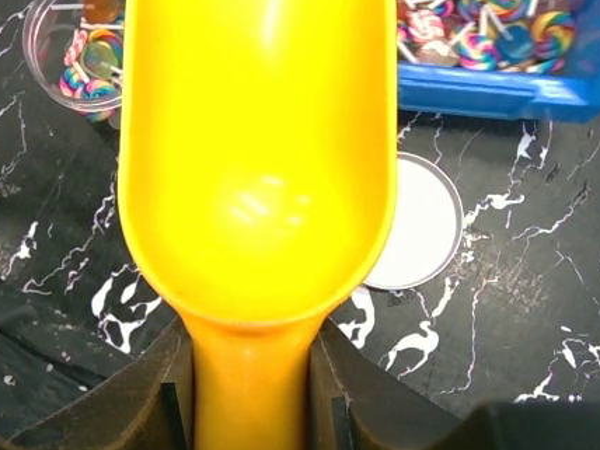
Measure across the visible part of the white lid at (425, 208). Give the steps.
Actual size ≈ 7.9 cm
Endpoints: (405, 287), (437, 166)
Size in the image = √((437 - 405)² + (287 - 166)²) = 125 px
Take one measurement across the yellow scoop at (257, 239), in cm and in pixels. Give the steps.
Actual size ≈ 5.3 cm
Endpoints: (126, 239), (384, 239)
Size in the image = 384 - 126 = 258 px
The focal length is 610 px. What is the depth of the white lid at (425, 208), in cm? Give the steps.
Depth = focal length · actual size / size in the image = 610 · 7.9 / 125 = 38.6 cm
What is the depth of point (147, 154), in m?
0.135
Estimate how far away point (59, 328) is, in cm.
40.6
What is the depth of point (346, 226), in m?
0.133
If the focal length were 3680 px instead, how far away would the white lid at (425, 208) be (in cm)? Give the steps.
Depth = focal length · actual size / size in the image = 3680 · 7.9 / 125 = 232.6 cm
